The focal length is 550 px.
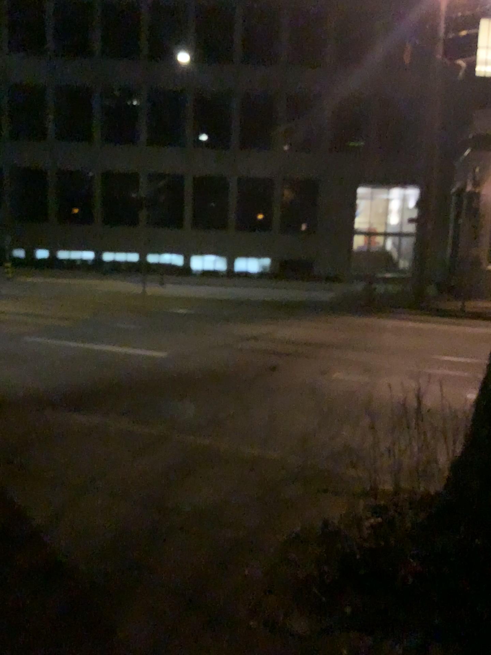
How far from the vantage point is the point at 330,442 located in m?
4.70

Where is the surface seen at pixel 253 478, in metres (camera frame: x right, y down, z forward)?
(0.06, 1.06, 3.69)

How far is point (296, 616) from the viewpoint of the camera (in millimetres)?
2152

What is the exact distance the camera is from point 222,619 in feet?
7.13

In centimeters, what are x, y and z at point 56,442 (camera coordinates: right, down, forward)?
(-147, 95, 430)

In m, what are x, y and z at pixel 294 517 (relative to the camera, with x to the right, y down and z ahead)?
(0.27, 1.08, 3.03)

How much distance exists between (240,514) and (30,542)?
1085 mm

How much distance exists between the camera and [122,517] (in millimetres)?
2988

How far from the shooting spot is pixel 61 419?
494 centimetres

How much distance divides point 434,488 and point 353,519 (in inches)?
17.6

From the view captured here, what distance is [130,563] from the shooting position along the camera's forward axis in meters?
2.54

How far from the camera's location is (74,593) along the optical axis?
233cm

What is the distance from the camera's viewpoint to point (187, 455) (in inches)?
163

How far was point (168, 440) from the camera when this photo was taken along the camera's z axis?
4.51 metres
